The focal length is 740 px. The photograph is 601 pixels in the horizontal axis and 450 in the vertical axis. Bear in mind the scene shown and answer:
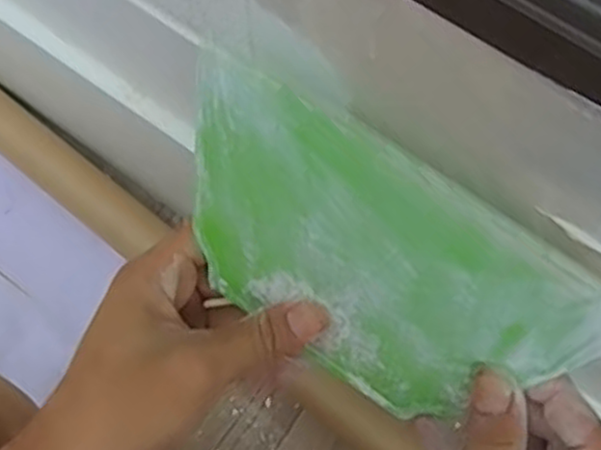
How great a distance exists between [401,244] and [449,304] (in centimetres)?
2.9

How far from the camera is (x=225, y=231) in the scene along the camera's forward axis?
0.316 m

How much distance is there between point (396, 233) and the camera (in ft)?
0.874

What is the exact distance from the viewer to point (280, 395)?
547mm

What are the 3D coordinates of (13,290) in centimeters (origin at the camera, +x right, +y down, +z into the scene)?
(-22.8, 5.2, 58.6)

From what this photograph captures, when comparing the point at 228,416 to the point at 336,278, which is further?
the point at 228,416

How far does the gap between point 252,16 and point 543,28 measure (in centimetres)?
12.0

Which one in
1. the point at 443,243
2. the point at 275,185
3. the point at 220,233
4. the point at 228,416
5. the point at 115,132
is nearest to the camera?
the point at 443,243

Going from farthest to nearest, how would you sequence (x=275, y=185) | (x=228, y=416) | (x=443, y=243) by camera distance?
(x=228, y=416) > (x=275, y=185) > (x=443, y=243)

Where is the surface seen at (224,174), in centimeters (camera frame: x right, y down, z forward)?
(-3.0, -2.0, 29.2)

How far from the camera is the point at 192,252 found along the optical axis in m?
0.329

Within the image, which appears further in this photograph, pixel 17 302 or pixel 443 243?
pixel 17 302

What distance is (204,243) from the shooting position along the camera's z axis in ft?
1.081

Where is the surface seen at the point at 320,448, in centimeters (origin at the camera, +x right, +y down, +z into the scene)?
(1.5, 16.2, 53.7)

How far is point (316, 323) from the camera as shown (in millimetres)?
308

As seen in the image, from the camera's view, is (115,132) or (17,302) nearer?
(17,302)

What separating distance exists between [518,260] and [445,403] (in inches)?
3.56

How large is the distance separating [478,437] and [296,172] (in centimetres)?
12.1

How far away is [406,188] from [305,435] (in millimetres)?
332

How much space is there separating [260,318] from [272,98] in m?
0.102

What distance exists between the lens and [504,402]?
27.3 cm

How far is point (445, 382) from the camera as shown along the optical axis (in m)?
0.301

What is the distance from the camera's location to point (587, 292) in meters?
0.237
